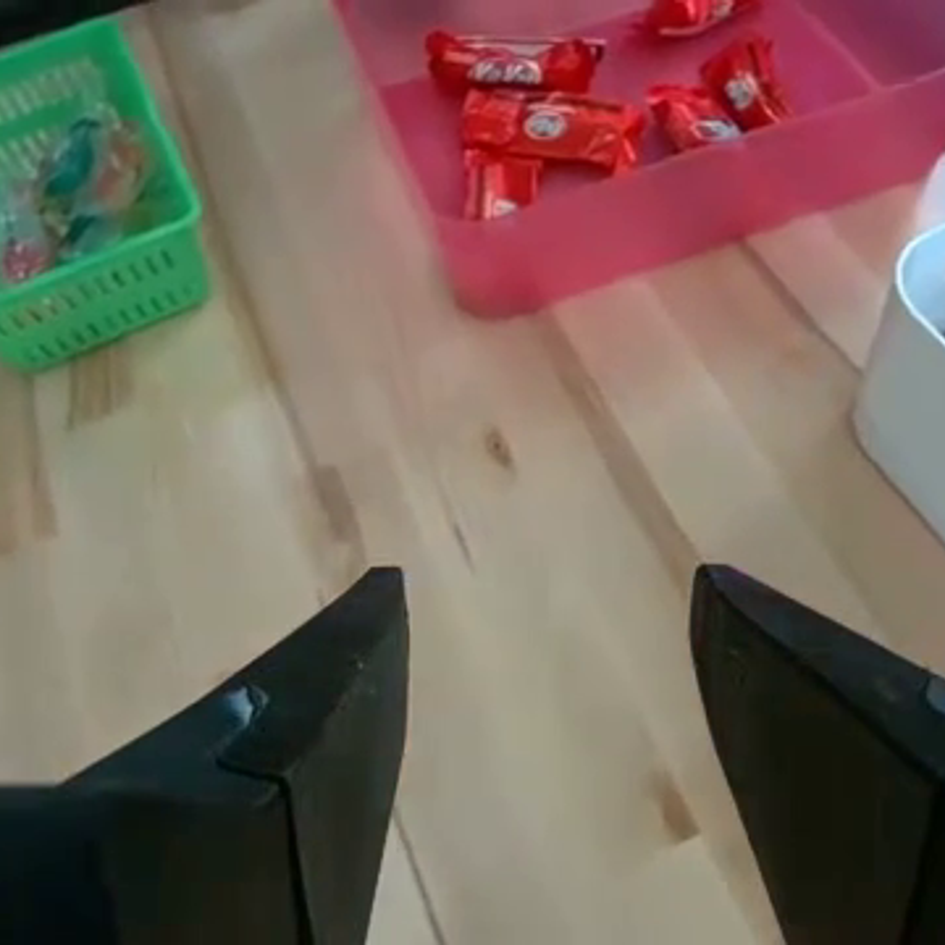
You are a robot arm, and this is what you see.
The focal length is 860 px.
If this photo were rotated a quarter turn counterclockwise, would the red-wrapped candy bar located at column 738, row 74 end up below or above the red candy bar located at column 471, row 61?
Above.
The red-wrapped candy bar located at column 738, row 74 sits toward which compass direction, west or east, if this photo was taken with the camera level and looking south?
West.
